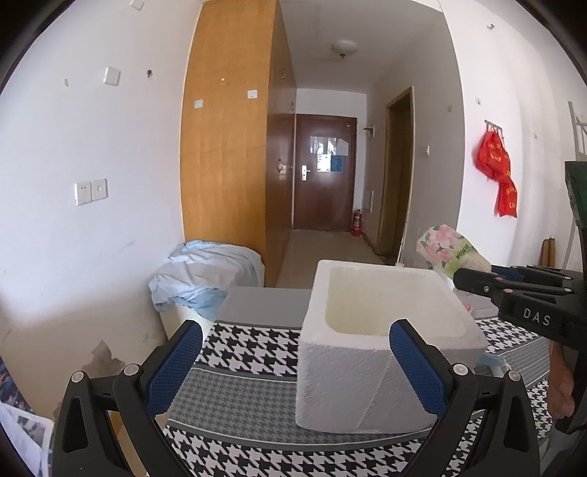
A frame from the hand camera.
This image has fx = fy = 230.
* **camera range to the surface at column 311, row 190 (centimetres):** 373.0
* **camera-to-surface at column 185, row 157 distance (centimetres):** 125.3
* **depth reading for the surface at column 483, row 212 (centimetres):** 115.1
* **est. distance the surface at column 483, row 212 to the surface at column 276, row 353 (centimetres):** 163.5
